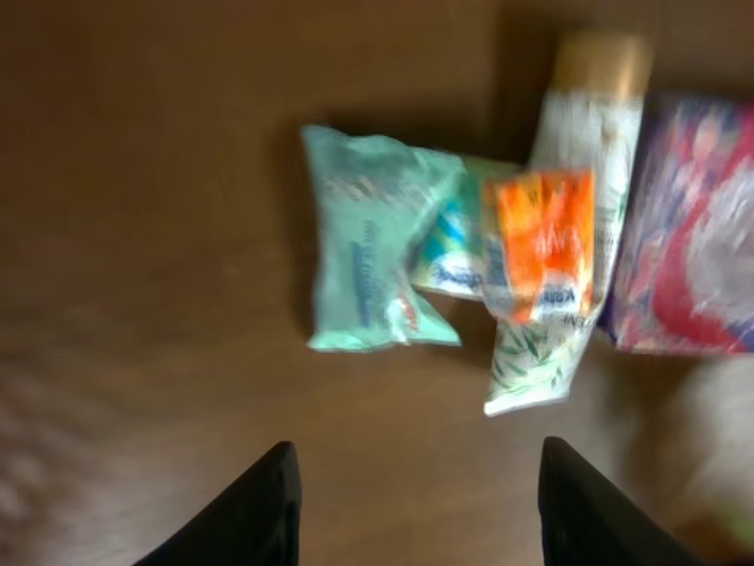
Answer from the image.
Input: Tell me how far into the scene the teal packet @ [384, 182] sits, measured from the camera. A rough figure will do.
Output: About 10 in.
Input: With respect to the gripper, is the teal packet @ [384, 182] located on the left or on the right?
Output: Left.
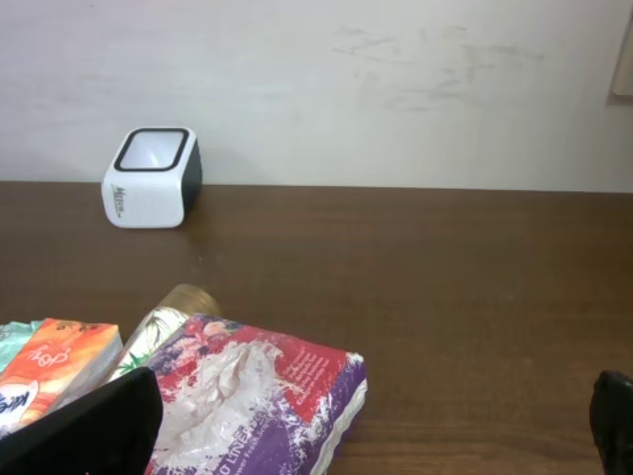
Input: Tell me how far into the scene the orange packet @ [67, 347] sits, measured from the camera. A rough figure will do.
Output: About 10 in.
Input: With respect to the gripper, is the orange packet @ [67, 347] located on the left or on the right?
Output: Left.
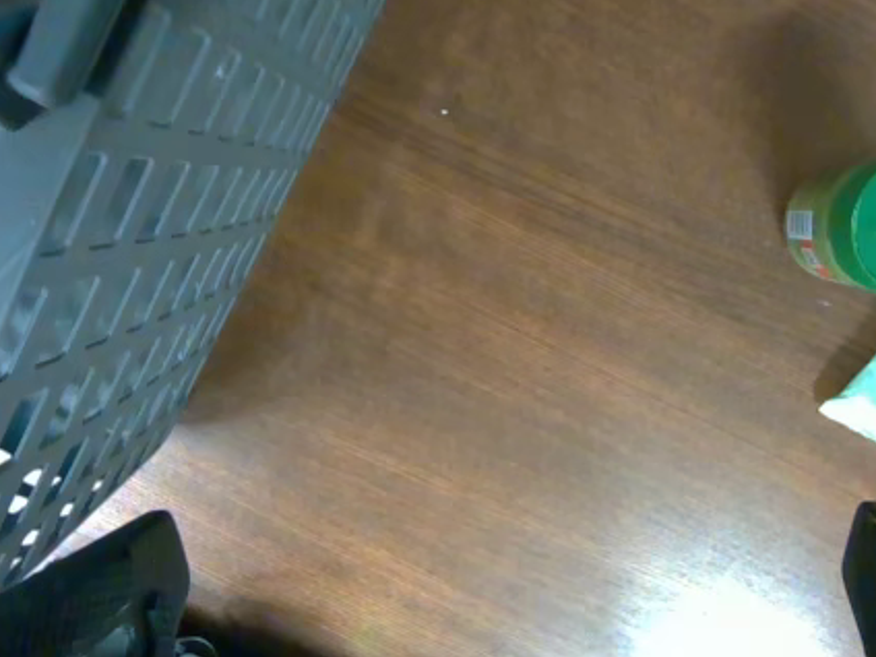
Input: Tell me how far into the scene the grey slotted basket @ [120, 199] sits, measured from the camera. A rough figure will do.
Output: About 7 in.
Input: With respect to the gripper, is the grey slotted basket @ [120, 199] located on the left or on the right?
Output: Left.
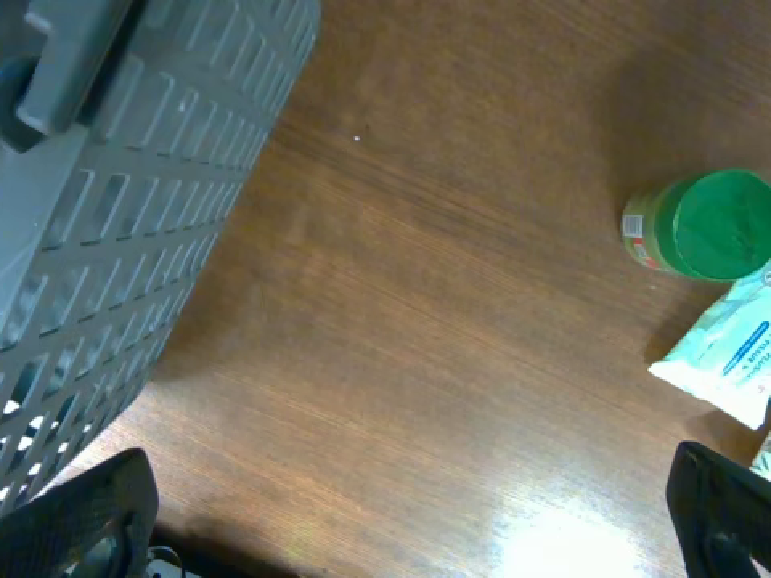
Input: Tell me how far into the scene the teal packet @ [741, 360] sits, measured from the camera. A rough figure will do.
Output: About 14 in.
Input: With respect to the gripper, is the teal packet @ [741, 360] located on the left or on the right?
Output: Right.
